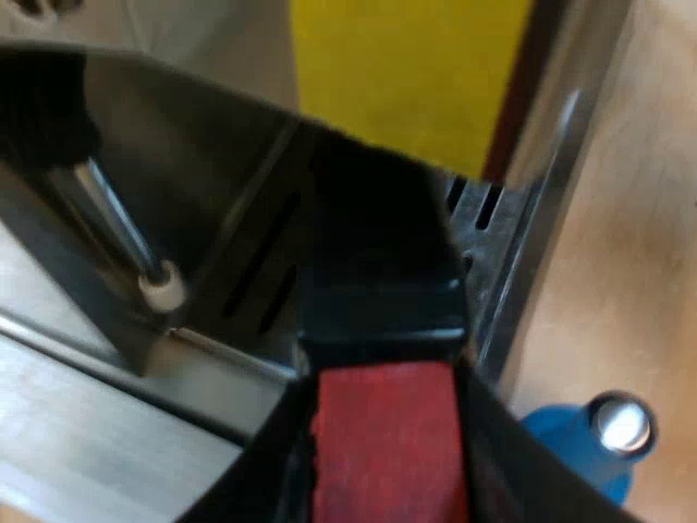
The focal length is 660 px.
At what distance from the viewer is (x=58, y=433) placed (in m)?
0.240

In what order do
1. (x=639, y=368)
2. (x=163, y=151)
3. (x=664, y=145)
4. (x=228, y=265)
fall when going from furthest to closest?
(x=664, y=145), (x=639, y=368), (x=228, y=265), (x=163, y=151)

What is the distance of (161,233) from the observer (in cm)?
22.5

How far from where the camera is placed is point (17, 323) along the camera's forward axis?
26.0 centimetres

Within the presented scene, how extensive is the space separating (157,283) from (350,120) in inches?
6.15

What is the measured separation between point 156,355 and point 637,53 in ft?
1.125

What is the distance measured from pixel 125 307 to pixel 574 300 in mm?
212

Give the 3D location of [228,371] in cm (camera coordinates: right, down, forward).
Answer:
(-4.8, 3.5, 24.8)

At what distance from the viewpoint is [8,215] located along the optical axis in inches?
6.52

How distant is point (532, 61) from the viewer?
0.067 meters

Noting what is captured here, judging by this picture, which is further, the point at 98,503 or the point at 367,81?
the point at 98,503

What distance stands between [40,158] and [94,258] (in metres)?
0.065

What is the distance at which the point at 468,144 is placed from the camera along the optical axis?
7.8 cm

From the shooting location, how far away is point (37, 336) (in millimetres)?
258

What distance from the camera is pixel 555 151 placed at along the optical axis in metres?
0.301

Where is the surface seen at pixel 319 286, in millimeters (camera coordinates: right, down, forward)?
(-5, 1, 94)

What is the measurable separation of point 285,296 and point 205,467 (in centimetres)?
7.0

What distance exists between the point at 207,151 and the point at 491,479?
186mm

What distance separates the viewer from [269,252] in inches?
10.66

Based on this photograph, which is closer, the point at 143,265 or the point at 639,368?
the point at 143,265

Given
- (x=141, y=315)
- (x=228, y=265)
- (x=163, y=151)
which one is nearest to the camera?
(x=163, y=151)

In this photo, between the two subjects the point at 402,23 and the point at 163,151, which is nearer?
the point at 402,23

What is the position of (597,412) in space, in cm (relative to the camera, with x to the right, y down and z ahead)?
(8.3, 4.6, 22.9)
